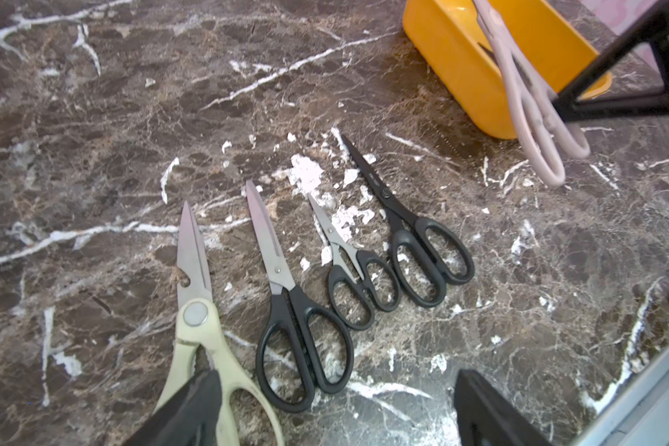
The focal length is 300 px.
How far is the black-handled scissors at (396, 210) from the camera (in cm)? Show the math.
Actual span ≈ 15.4 cm
Edges: (350, 141), (445, 284)
Span in the image = √((445 - 350)² + (284 - 141)²) = 172 px
Distance = focal length · actual span / span in the image = 300 · 15.4 / 172 = 26.9 cm
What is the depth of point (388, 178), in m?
0.29
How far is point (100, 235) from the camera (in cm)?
22.0
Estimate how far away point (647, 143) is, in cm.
39.9
